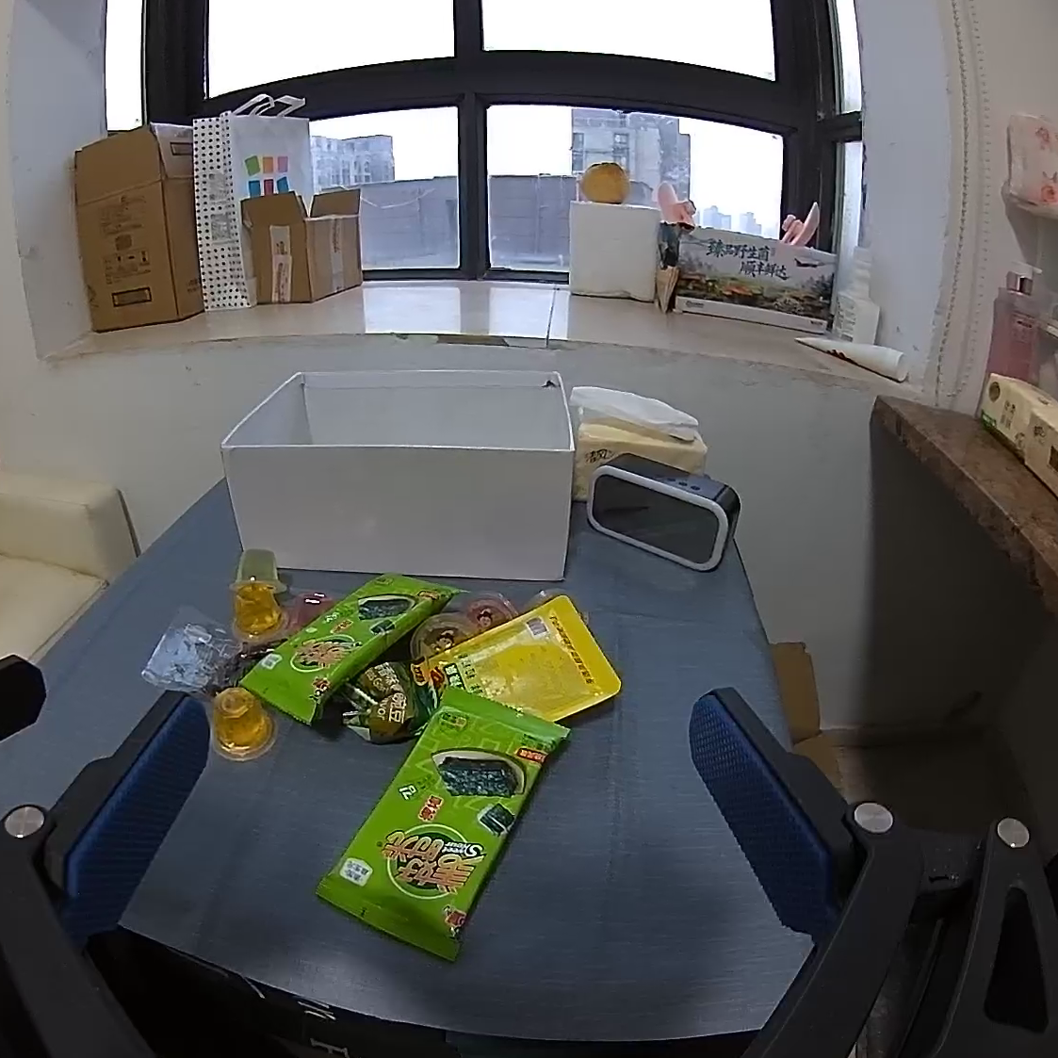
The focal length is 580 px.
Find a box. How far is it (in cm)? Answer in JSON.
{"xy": [442, 475], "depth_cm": 43.4}
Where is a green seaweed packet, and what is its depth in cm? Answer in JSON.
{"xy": [410, 874], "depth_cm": 25.0}
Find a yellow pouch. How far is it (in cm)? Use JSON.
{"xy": [541, 661], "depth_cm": 35.1}
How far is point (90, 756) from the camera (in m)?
0.32
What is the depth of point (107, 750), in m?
0.32
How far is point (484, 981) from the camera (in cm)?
21.2
